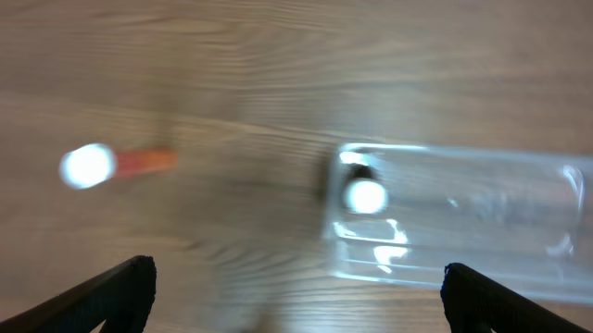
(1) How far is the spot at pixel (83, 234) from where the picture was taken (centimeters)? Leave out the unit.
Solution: 40.2
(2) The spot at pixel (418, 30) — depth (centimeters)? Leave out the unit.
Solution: 36.1
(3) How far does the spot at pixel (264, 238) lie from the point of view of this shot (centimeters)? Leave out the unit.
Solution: 38.7
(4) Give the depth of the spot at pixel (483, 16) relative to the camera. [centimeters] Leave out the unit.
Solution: 35.6
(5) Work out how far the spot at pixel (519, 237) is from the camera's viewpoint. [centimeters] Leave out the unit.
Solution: 36.8
